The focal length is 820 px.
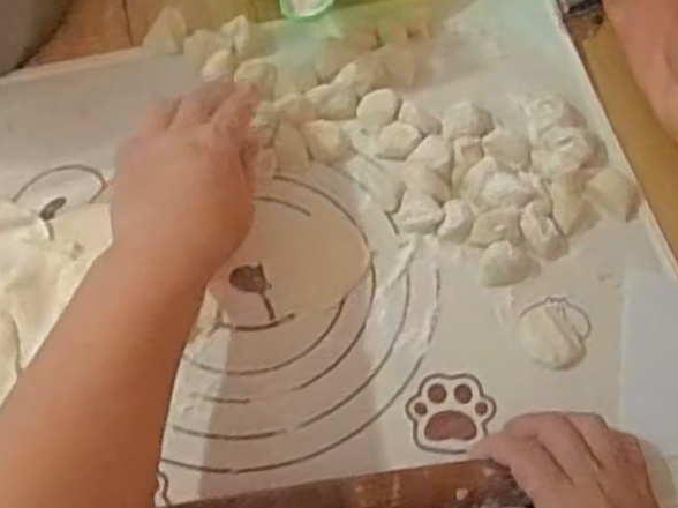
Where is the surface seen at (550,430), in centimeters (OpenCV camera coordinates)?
(11.1, 9.2, 41.7)

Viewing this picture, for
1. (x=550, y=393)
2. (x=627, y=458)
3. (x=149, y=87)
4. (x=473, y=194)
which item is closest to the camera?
(x=627, y=458)

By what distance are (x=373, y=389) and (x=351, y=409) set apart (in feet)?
0.057

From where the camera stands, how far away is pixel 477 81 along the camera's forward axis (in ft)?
1.926

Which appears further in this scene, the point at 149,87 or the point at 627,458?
the point at 149,87

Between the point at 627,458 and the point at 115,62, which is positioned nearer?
the point at 627,458

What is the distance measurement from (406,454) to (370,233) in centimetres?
14.6

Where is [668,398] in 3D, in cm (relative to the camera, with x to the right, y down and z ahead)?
(19.5, 8.6, 46.7)

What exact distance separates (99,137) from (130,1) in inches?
5.18

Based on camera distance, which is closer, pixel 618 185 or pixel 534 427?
pixel 534 427

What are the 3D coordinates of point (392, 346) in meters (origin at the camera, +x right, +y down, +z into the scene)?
(0.032, 0.056, 0.487)

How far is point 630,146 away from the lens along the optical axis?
574 mm

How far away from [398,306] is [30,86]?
0.304m

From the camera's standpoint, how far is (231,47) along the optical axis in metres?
0.584

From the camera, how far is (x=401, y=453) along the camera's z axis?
1.486 feet

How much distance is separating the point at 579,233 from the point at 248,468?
251 millimetres

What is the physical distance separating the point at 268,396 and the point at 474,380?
0.121 meters

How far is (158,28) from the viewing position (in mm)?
603

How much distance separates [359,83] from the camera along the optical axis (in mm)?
569

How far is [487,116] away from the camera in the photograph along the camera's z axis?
0.565m

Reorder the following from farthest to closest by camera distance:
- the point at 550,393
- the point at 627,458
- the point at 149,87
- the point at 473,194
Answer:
the point at 149,87
the point at 473,194
the point at 550,393
the point at 627,458

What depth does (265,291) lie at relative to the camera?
50.9 cm

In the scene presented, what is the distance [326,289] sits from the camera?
0.509 meters
